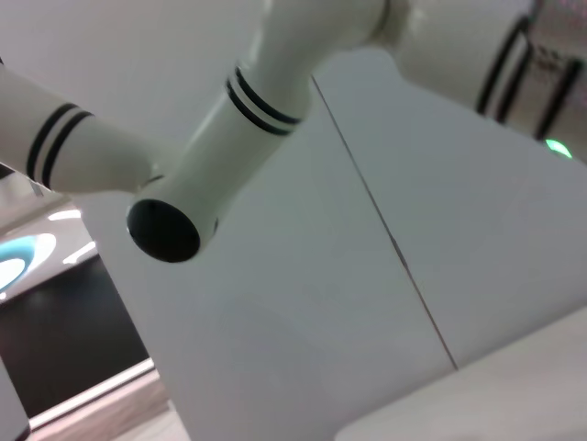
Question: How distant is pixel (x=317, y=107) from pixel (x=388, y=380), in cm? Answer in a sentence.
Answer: Taking depth into account, pixel (x=388, y=380) and pixel (x=317, y=107) are 41.9 cm apart.

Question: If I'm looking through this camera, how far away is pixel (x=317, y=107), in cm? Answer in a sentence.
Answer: In camera coordinates, pixel (x=317, y=107) has a depth of 82.2 cm.

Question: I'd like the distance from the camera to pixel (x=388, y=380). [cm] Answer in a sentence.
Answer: The distance between the lens and pixel (x=388, y=380) is 83.4 cm.

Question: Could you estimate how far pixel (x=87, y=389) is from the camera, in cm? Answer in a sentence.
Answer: The camera is separated from pixel (x=87, y=389) by 419.7 cm.

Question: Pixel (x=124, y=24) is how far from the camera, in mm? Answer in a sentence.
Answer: The distance from the camera to pixel (x=124, y=24) is 818 mm.

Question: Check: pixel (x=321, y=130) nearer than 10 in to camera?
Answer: No

